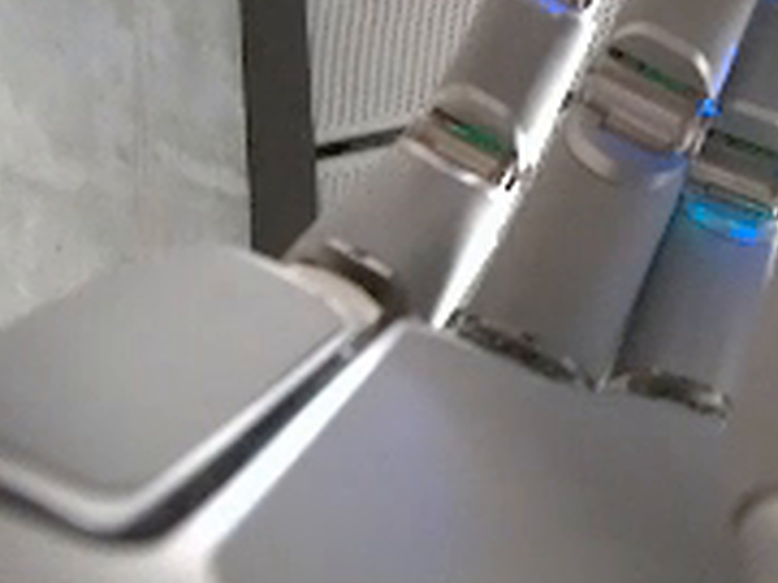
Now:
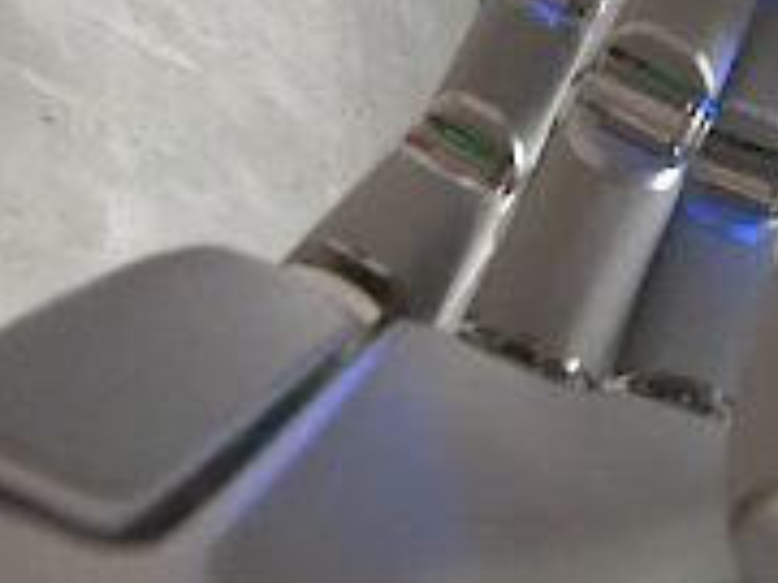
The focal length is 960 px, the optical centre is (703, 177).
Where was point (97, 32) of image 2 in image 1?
out of view
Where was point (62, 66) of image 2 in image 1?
out of view
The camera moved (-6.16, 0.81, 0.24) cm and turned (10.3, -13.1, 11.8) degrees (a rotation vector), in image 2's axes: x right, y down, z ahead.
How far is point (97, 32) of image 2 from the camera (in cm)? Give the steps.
In image 1: out of view, so can't triangulate
Depth ≈ 72.0 cm
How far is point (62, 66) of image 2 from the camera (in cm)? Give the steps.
In image 1: out of view, so can't triangulate
Depth ≈ 68.0 cm
